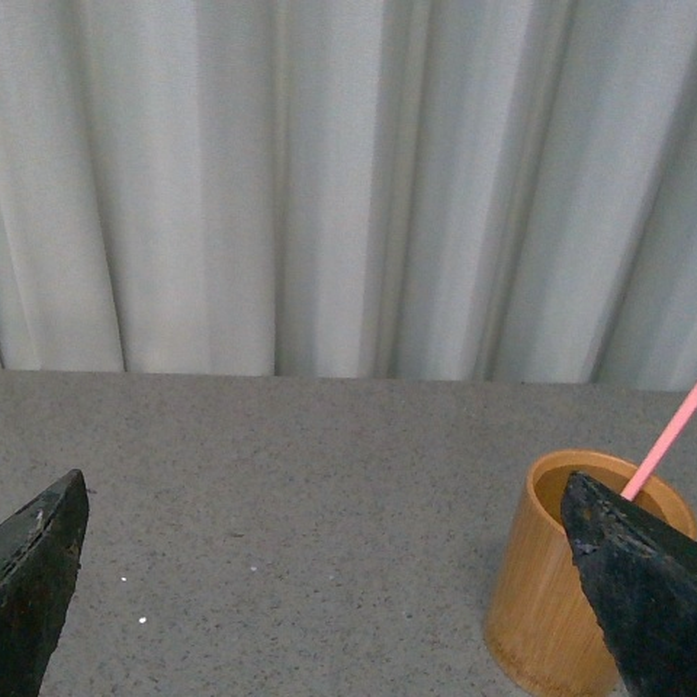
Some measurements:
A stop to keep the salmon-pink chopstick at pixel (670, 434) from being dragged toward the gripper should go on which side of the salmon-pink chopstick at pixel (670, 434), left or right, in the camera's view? left
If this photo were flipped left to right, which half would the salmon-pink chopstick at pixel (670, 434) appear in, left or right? left
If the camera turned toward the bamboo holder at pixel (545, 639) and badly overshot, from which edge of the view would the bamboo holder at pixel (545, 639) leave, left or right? left
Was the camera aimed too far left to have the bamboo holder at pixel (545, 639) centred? yes
